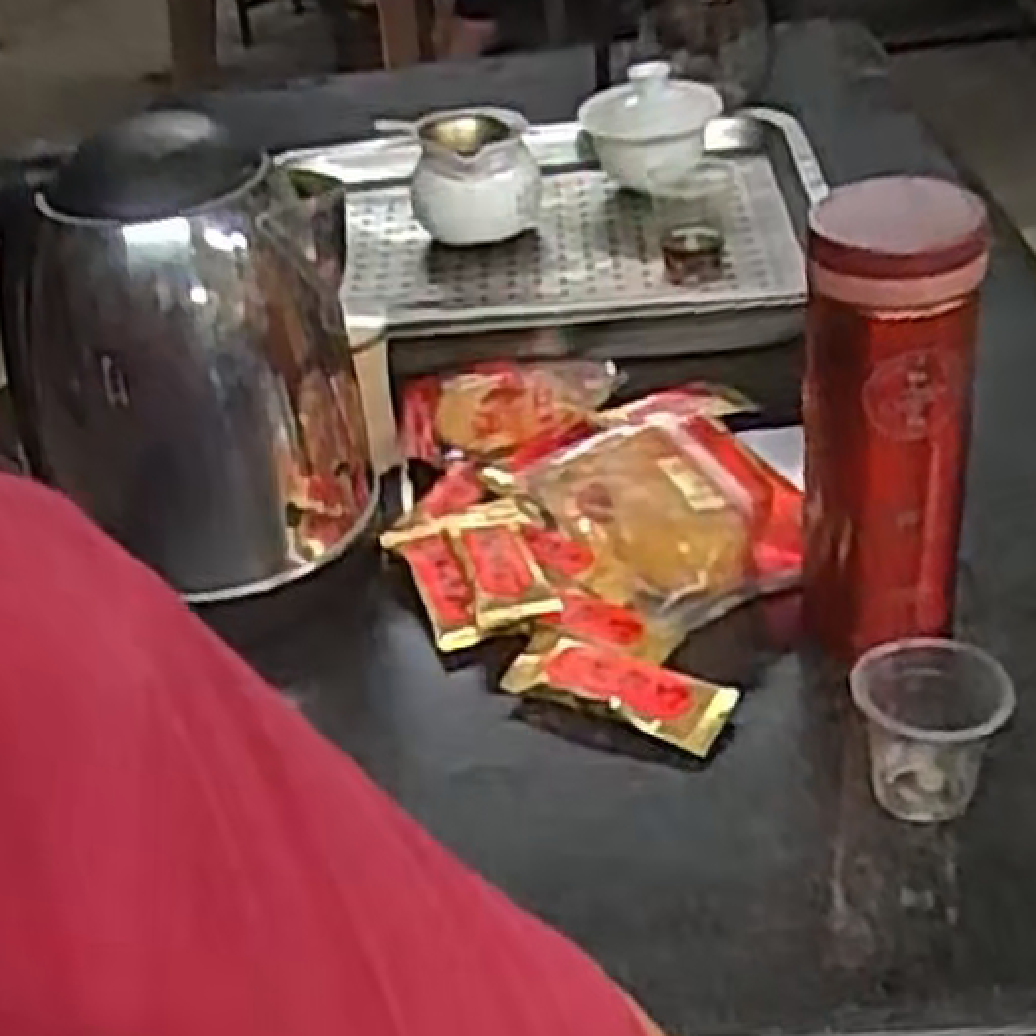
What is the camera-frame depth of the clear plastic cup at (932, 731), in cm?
56.0
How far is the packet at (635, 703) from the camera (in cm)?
62.9
